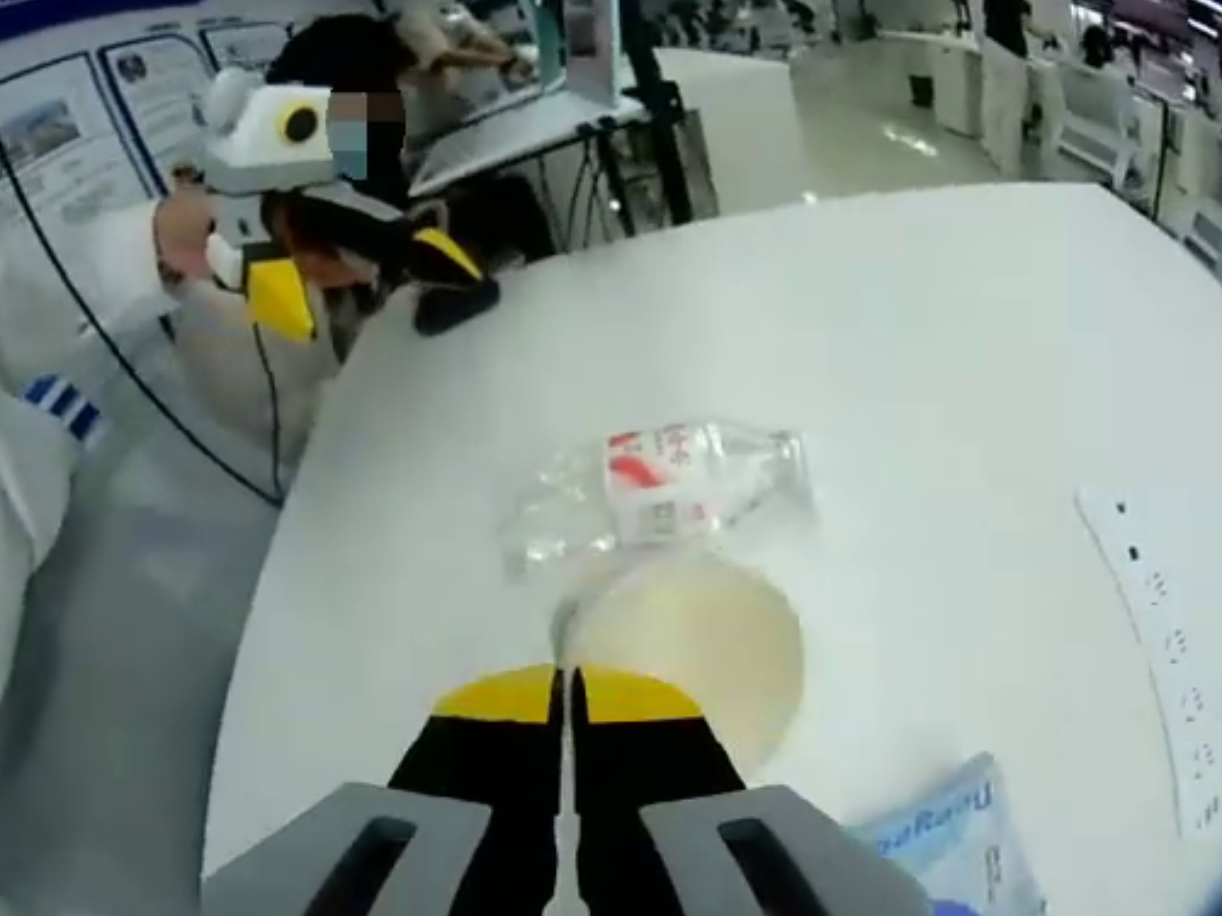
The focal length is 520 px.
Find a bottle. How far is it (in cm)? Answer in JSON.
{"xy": [649, 487], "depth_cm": 24.6}
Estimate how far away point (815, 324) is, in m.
0.371
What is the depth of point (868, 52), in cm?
325.6
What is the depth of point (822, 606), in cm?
22.4
